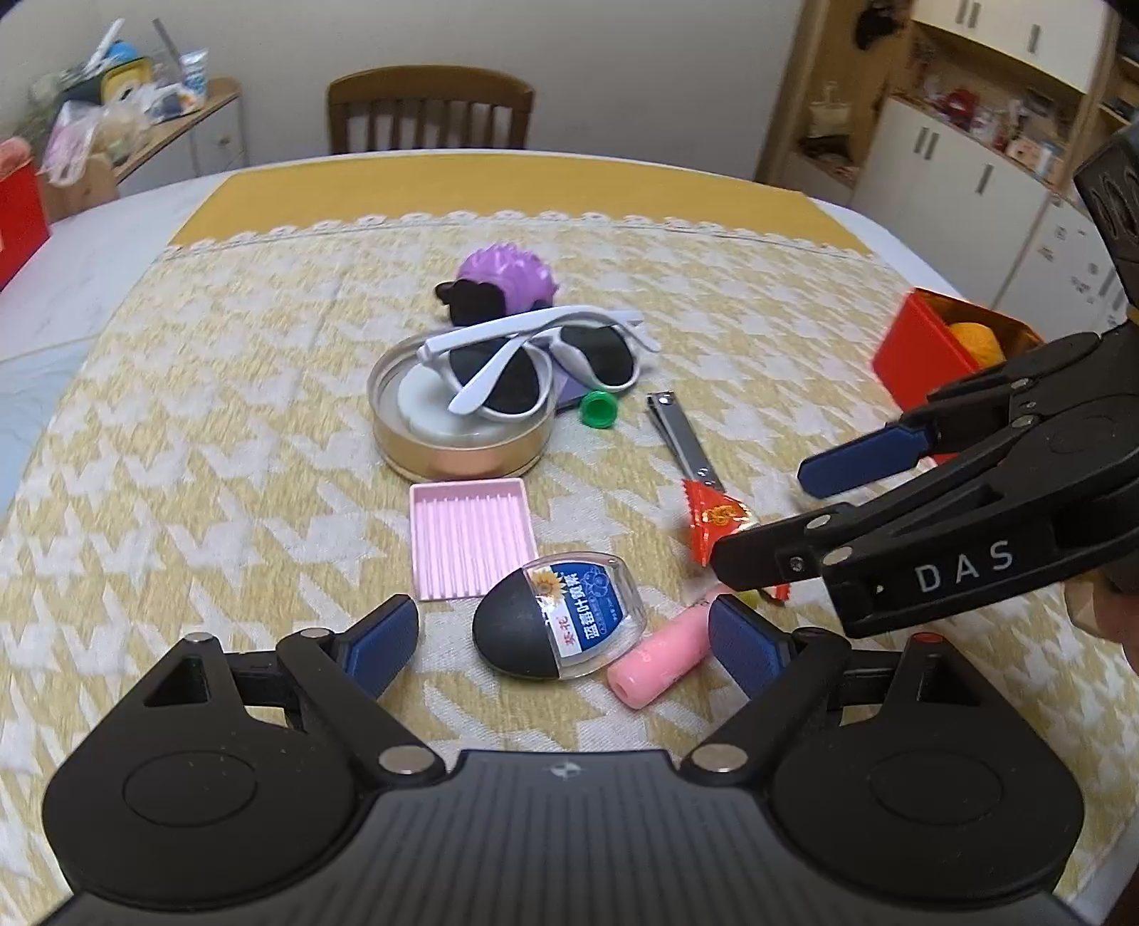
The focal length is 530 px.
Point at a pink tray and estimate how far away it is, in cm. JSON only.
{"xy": [472, 532], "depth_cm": 18.7}
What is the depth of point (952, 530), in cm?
8.0
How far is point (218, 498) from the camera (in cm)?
18.3
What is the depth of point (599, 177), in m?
0.463
